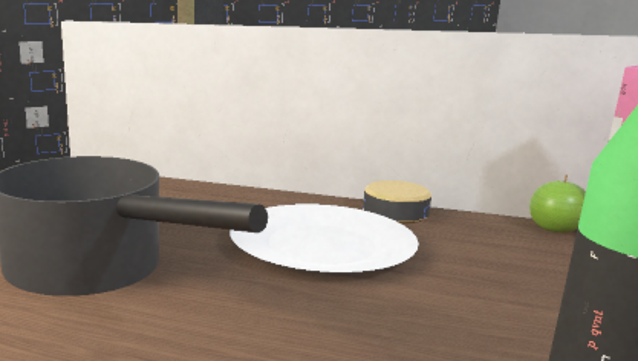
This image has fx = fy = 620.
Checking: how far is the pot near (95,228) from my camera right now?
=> about 54.8 centimetres
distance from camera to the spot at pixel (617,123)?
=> about 75.8 centimetres
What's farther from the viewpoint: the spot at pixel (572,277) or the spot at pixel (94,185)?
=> the spot at pixel (94,185)
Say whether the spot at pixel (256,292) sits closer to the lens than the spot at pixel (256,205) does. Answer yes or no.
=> no
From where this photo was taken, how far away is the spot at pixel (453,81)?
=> about 91.4 centimetres
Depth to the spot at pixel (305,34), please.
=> about 93.3 centimetres
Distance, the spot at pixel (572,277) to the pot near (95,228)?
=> about 38.5 centimetres
